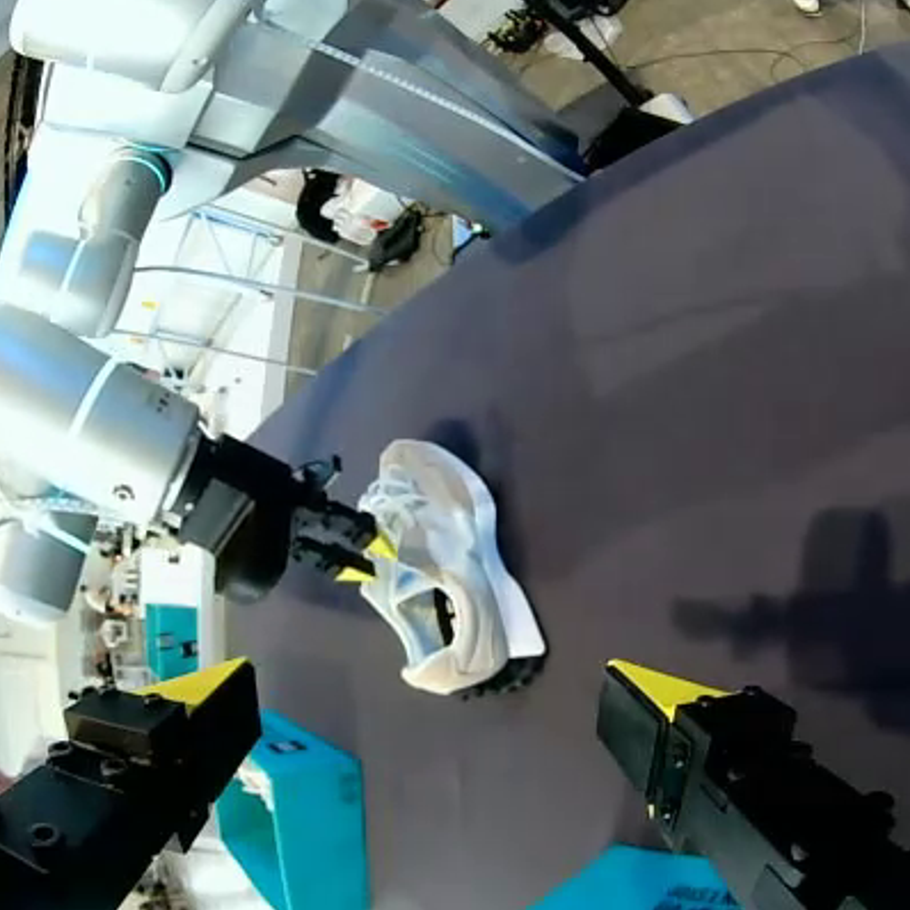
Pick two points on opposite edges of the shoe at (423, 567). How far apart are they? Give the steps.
True size ≈ 13.2 cm
Endpoints: (361, 591), (494, 542)
Apparent size = √((494 - 361)² + (591 - 542)²) = 142 px
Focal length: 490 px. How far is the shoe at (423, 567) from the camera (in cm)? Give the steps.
Distance = focal length × true size / apparent size = 490 × 13.2 / 142 = 45.5 cm
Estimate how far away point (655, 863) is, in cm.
26.2
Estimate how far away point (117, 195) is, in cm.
47.1
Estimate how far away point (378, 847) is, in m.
0.555
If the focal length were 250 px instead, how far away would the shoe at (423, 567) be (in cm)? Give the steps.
Distance = focal length × true size / apparent size = 250 × 13.2 / 142 = 23.2 cm
